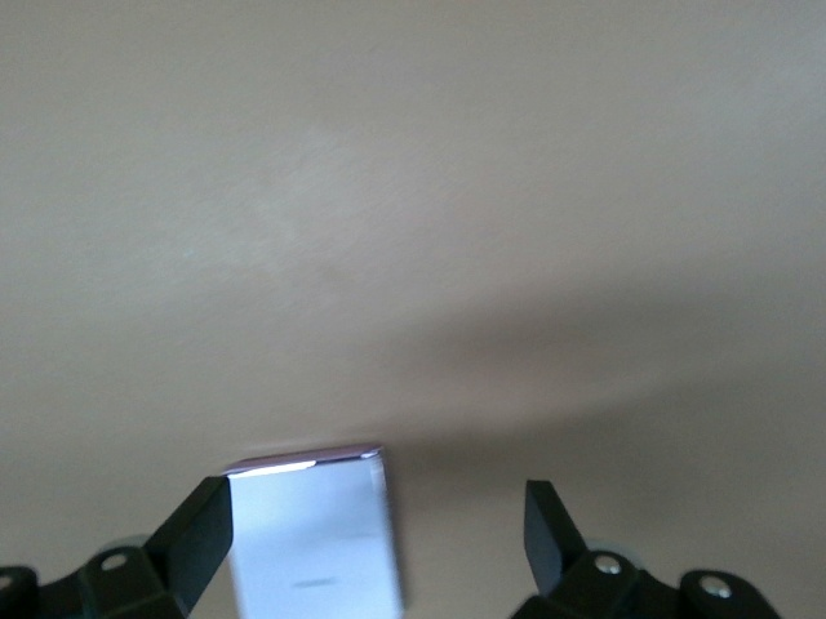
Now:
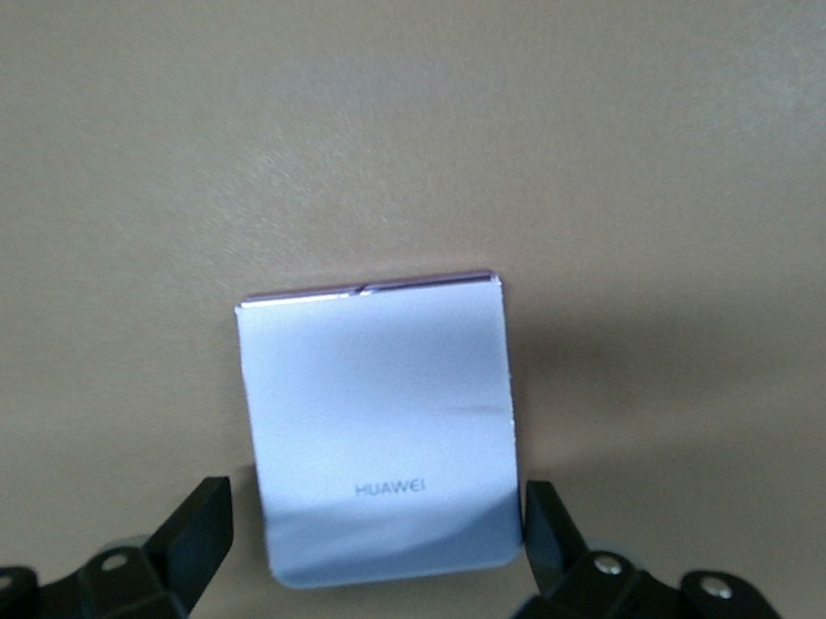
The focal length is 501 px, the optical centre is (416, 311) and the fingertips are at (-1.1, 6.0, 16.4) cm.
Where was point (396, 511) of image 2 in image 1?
[318, 599]
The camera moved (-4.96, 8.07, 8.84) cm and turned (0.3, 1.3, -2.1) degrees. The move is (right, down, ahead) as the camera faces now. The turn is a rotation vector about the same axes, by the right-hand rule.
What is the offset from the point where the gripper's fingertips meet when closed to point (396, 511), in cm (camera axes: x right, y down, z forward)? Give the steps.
In image 1: (318, 599)
Lens distortion: small
Without the rotation = (318, 599) rotated by (-0.3, -1.3, 2.1) degrees = (295, 600)
Shift in x = 295 - 396 = -101 px
Pixels from centre = 295 - 416 = -121 px
Depth = (focal length · move right - pixels from centre · move ahead) / shift = (501 · (-4.96) - (-121) · 8.84) / (-101) = (-2484.96 - (-1069.64)) / (-101) = -1415.32 / (-101) = 14.0 cm
Right of the camera = (x - centre x) · depth / focal length = (396 - 416) · 14.0 / 501 = -0.6 cm
Down from the camera = (y - centre y) · depth / focal length = (511 - 311) · 14.0 / 501 = 5.6 cm
From the fingertips = (right, down, depth) - fingertips = (-0.6, 5.6, 14.0) - (-1.1, 6.0, 16.4) = (0.5, -0.4, -2.4) cm
Would the fingertips close on that exact spot? yes
